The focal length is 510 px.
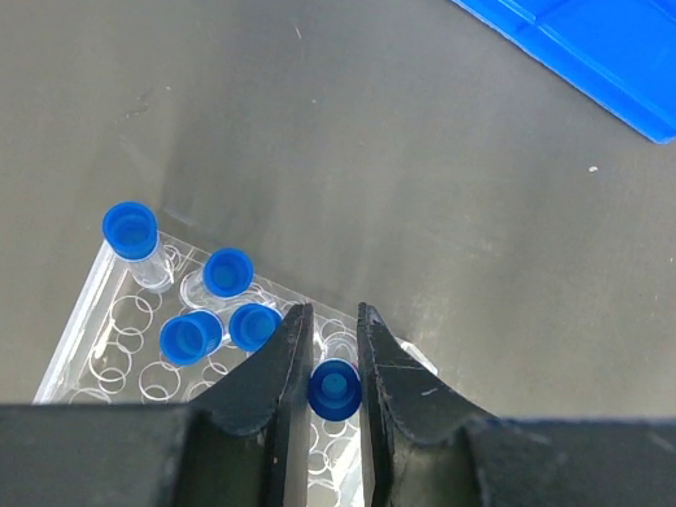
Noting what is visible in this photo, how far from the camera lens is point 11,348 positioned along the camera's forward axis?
207 mm

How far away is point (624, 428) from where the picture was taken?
1.29 inches

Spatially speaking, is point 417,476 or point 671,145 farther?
point 671,145

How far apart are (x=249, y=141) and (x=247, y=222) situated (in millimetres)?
33

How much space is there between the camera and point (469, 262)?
22.8 cm

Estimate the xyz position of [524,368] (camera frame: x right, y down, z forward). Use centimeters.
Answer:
(8.7, 5.4, 23.7)

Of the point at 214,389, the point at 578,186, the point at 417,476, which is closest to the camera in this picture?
the point at 417,476

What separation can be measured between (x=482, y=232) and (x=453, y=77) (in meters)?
0.069

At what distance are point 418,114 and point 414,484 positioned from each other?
0.612 ft

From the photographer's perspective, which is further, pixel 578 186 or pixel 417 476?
pixel 578 186

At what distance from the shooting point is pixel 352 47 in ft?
0.691

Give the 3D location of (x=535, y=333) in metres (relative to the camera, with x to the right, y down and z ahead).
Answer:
(0.092, 0.037, 0.236)

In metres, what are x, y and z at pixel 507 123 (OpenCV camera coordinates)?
(0.075, -0.057, 0.223)

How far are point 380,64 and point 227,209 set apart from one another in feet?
0.291

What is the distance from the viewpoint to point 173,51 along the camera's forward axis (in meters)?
0.202

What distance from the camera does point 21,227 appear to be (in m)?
0.203

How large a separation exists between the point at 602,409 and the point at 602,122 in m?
0.136

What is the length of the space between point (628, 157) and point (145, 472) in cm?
25.3

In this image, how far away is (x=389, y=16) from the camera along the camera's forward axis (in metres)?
0.211

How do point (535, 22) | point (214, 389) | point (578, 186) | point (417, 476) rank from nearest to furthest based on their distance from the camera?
point (417, 476), point (214, 389), point (535, 22), point (578, 186)

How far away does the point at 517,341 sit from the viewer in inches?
9.26

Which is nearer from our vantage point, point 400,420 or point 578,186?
point 400,420

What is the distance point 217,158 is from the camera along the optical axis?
20.9 cm
